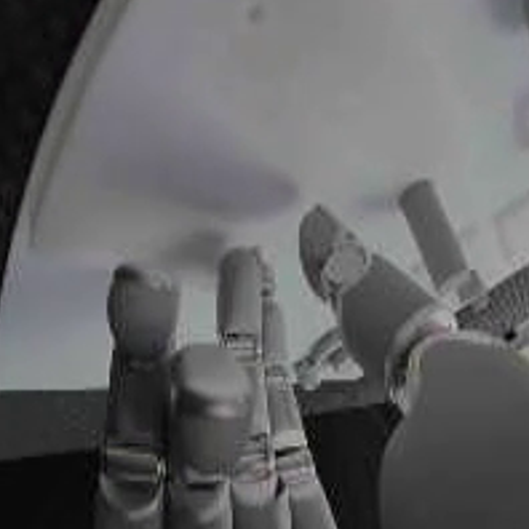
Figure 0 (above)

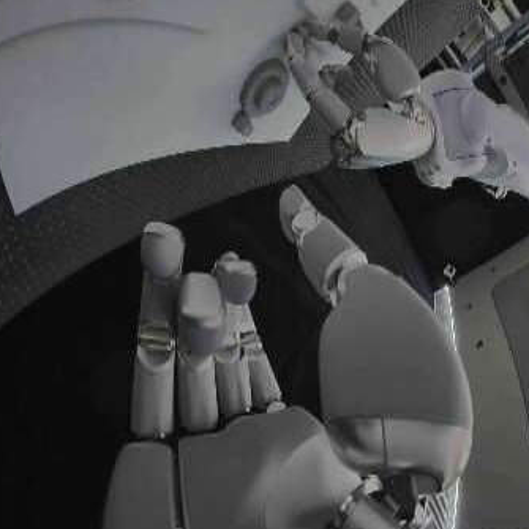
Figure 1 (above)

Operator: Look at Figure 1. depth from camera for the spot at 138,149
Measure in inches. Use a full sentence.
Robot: Along the camera's viewing axis, the spot at 138,149 is 6.6 in out.
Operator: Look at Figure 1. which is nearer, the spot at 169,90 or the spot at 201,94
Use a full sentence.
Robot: In the comparison between the spot at 169,90 and the spot at 201,94, the closer to the camera is the spot at 169,90.
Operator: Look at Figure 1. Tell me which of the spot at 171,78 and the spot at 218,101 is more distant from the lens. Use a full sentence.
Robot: Of the spot at 171,78 and the spot at 218,101, the more remote from the camera is the spot at 218,101.
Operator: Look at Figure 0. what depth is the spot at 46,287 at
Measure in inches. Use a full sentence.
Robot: The distance between the lens and the spot at 46,287 is 5.2 in.
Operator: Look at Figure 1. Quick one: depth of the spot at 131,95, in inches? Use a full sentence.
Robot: The distance from the camera to the spot at 131,95 comes out to 4.8 in.
